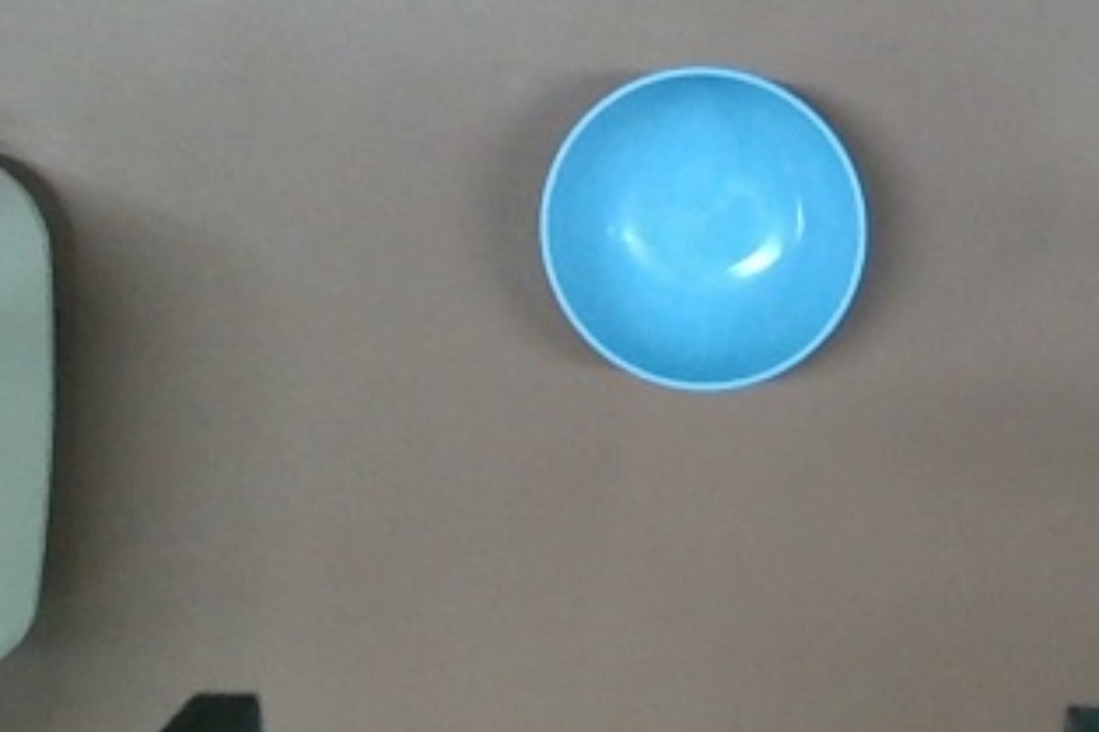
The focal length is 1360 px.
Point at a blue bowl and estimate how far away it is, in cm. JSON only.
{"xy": [705, 197], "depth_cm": 60.6}
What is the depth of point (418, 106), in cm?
60.7
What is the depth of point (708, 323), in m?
0.602
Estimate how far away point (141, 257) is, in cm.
62.0
